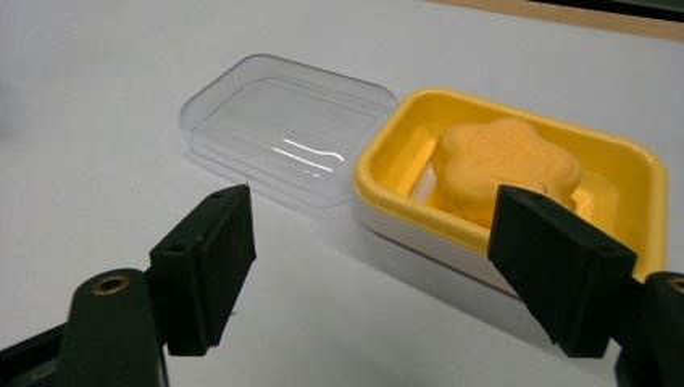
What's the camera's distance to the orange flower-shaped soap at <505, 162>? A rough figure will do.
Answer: 15 centimetres
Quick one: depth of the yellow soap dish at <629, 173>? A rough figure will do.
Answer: 17 centimetres
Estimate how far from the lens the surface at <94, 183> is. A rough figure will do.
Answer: 22 centimetres
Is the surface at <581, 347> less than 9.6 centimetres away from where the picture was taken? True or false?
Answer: true
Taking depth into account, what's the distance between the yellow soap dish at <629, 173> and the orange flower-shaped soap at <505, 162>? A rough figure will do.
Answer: 7 centimetres
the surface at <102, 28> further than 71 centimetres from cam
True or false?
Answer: false
